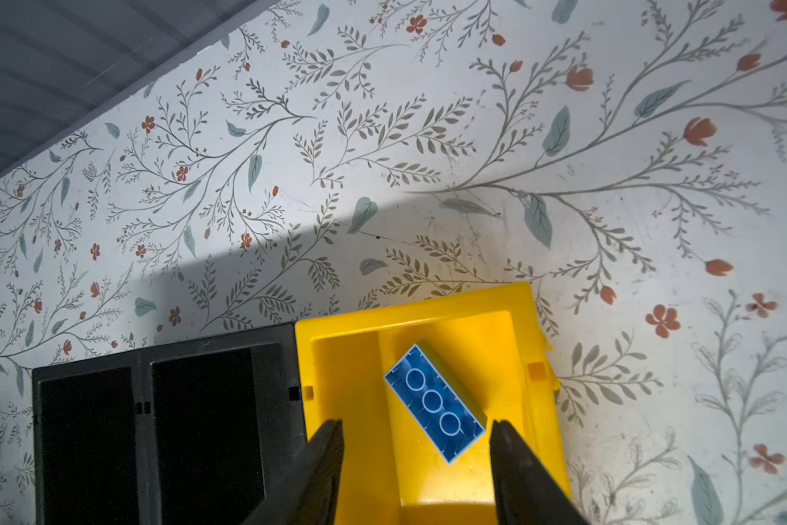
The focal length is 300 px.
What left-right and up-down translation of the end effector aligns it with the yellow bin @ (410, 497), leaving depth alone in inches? left: 0.3 inches, then down: 5.6 inches
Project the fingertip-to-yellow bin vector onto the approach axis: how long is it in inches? about 2.3 inches
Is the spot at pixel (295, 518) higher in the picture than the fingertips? no
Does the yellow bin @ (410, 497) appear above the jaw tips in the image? no
